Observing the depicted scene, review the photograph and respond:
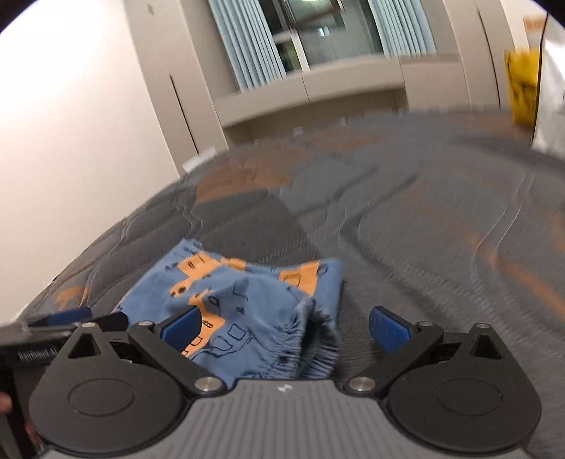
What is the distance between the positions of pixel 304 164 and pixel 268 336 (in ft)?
1.739

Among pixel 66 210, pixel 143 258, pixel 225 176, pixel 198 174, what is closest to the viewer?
pixel 143 258

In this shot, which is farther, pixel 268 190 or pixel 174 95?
pixel 174 95

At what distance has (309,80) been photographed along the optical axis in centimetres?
145.6

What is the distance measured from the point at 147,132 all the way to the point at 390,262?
2.102m

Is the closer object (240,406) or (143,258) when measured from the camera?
(240,406)

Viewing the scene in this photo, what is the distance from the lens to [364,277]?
21.7 centimetres

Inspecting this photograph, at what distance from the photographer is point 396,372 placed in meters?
0.061

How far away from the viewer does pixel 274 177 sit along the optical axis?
57.8cm

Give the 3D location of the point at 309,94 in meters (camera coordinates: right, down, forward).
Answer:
(0.164, -1.026, 1.511)

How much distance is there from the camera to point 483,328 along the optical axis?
2.93 inches

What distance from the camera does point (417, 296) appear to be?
0.181 metres

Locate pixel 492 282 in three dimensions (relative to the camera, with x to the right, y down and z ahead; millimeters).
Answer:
(171, 28, 165)

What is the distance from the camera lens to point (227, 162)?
971 millimetres

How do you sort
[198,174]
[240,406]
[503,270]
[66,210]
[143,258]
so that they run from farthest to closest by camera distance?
[66,210]
[198,174]
[143,258]
[503,270]
[240,406]

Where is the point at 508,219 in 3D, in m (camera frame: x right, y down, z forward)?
(0.257, -0.035, 0.219)

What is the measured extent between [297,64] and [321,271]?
7.778ft

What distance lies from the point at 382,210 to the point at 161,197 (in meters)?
0.766

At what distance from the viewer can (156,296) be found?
230 millimetres

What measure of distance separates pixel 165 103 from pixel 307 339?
2.193 meters

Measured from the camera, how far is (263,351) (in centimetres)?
13.9

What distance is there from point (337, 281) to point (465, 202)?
222 mm
